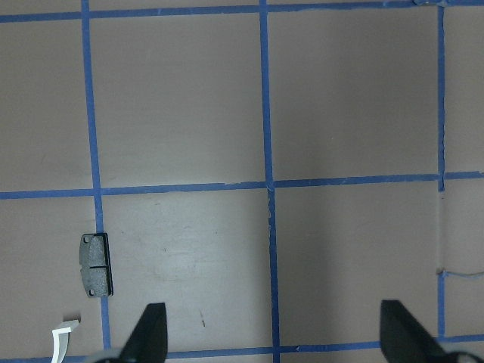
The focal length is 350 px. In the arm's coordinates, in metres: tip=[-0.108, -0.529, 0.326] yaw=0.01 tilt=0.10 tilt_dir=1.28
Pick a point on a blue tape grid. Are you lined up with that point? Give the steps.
Blue tape grid: at (273, 249)
Spot straight below the gripper: (247, 220)
Gap right in the picture ≈ 0.036 m
Gap up in the picture ≈ -0.041 m
Picture right, in the arm's axes = (cos(yaw), sin(yaw)) = (cos(0.01), sin(0.01)) = (1.000, 0.010)
Picture up, in the arm's axes = (-sin(yaw), cos(yaw)) = (-0.010, 1.000)
Move = gap right × picture right + gap up × picture up = 0.036 × (1.000, 0.010) + (-0.041) × (-0.010, 1.000) = (0.036, -0.041) m
New position = tip + move = (-0.108, -0.529) + (0.036, -0.041) = (-0.072, -0.570) m
Distance to move = √(0.036² + (-0.041)²) = 0.055 m
Lined up (within 0.02 m)? 0.055 ≥ 0.02, so no
